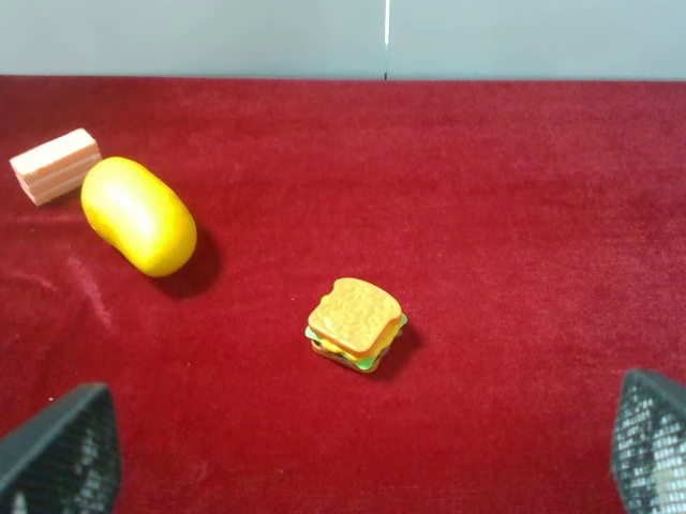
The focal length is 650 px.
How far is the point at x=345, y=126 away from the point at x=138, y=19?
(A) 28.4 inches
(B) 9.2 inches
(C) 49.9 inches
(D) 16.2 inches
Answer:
B
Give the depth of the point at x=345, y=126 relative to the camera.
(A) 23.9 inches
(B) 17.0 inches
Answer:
A
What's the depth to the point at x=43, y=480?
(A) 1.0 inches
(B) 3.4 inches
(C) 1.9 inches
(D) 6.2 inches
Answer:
B
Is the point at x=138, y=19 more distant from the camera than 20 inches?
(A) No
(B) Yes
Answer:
B
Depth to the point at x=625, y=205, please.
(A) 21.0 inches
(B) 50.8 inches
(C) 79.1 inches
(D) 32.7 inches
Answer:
A
